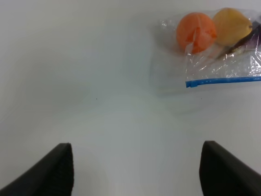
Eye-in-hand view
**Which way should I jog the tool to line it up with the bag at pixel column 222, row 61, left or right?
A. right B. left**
A

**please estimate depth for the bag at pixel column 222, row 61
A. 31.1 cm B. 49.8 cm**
B

